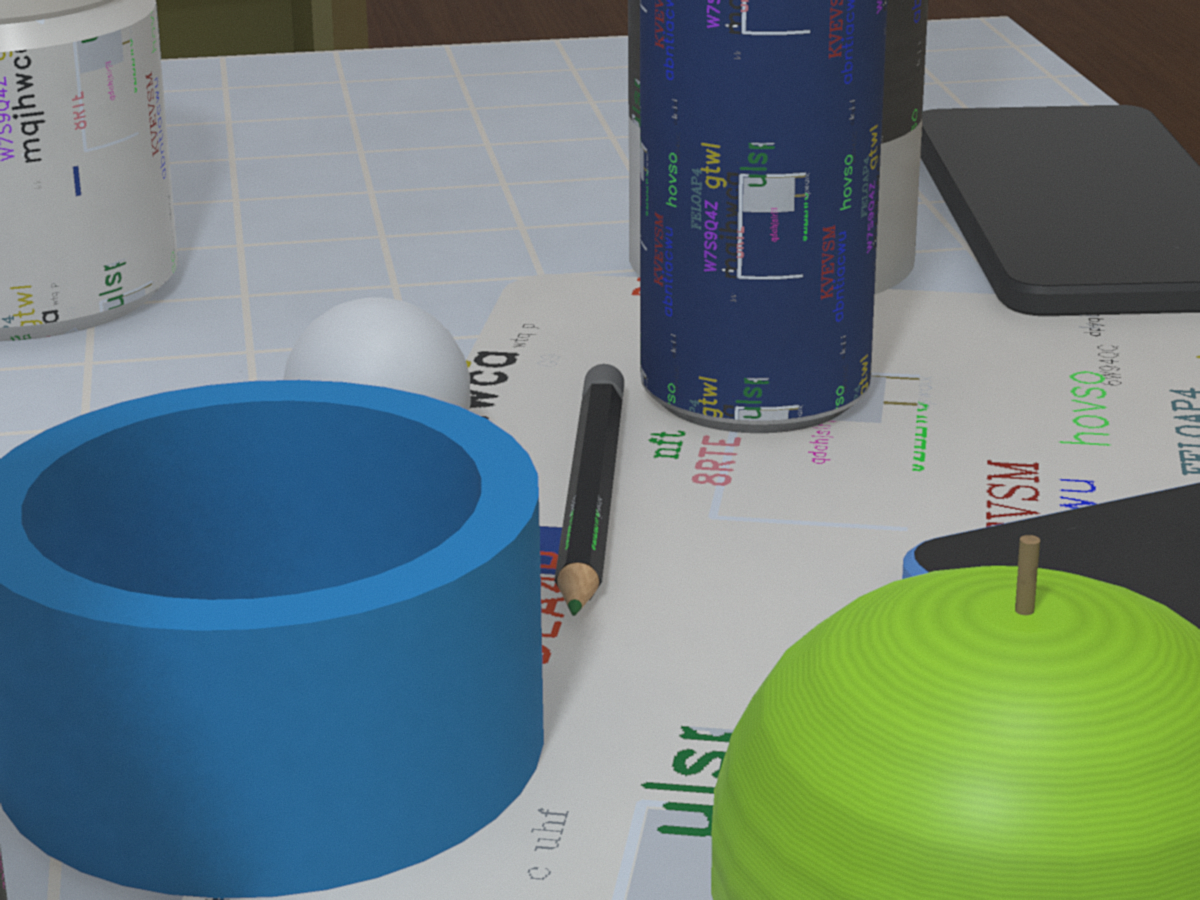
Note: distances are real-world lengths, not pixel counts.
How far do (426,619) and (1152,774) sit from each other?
4.88 inches

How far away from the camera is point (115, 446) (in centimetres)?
42.6

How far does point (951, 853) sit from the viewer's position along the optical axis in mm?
287

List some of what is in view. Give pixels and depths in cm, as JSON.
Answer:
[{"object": "phone", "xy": [1071, 206], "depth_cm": 65.2}]

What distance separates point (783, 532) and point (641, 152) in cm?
9.5

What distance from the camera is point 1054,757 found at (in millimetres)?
289

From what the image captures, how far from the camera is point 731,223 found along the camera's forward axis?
0.514 meters

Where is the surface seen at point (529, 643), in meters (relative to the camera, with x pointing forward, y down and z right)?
(0.399, 0.032, -0.012)

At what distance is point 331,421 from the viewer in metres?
0.437

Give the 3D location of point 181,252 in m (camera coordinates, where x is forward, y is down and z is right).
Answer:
(0.652, -0.053, -0.113)

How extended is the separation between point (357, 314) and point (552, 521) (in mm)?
59

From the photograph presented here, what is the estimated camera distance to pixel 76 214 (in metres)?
0.583

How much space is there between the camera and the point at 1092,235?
0.630 metres

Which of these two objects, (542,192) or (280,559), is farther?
(542,192)

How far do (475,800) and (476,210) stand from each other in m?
0.316

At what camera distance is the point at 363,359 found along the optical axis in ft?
1.612

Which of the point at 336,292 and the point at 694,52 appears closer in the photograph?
the point at 694,52
